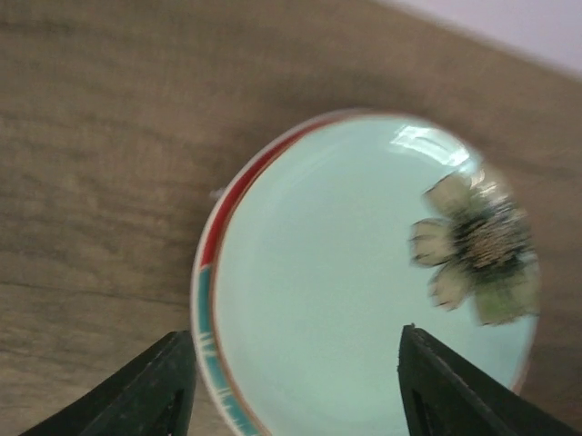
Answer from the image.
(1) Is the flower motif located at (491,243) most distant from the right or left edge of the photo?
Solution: left
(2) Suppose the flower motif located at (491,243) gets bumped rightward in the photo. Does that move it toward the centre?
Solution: no
